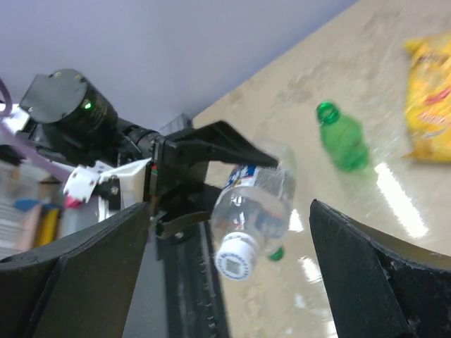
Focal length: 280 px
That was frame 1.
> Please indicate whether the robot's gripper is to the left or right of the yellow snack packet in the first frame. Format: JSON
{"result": "left"}
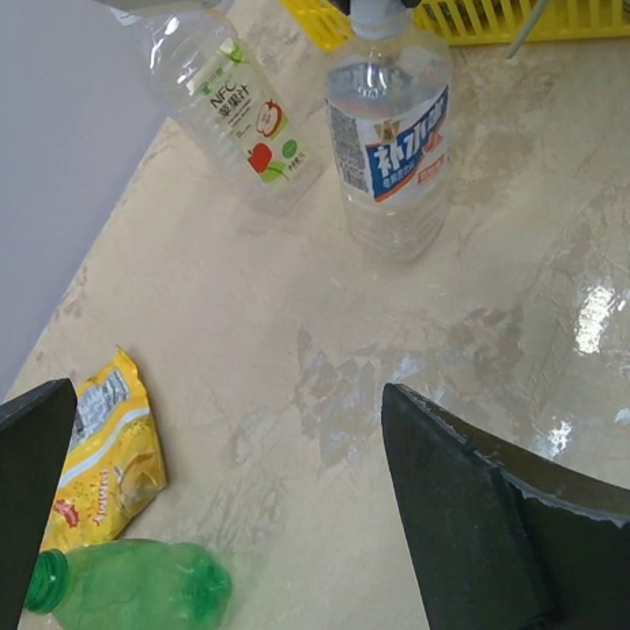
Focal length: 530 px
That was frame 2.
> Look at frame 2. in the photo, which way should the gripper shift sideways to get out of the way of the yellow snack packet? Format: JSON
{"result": "right"}
